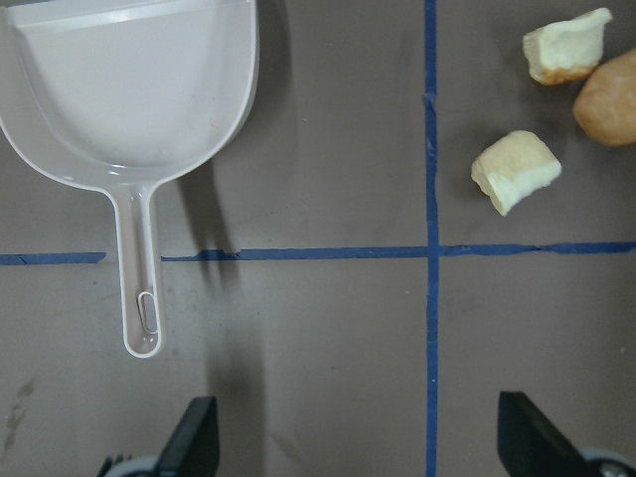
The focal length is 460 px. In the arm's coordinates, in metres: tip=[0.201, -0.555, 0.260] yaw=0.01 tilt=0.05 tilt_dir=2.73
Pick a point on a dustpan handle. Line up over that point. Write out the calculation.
Dustpan handle: at (142, 310)
Spot straight below the gripper: (347, 275)
Gap right in the image ≈ -0.156 m
Gap up in the image ≈ -0.011 m
Image right, in the arm's axes = (cos(yaw), sin(yaw)) = (cos(0.01), sin(0.01)) = (1.000, 0.010)
Image up, in the arm's axes = (-sin(yaw), cos(yaw)) = (-0.010, 1.000)
Move = gap right × image right + gap up × image up = -0.156 × (1.000, 0.010) + (-0.011) × (-0.010, 1.000) = (-0.156, -0.013) m
New position = tip + move = (0.201, -0.555) + (-0.156, -0.013) = (0.045, -0.568) m
Length of the move = √((-0.156)² + (-0.013)²) = 0.157 m
Already lined up (within 0.02 m)? 0.157 ≥ 0.02, so no
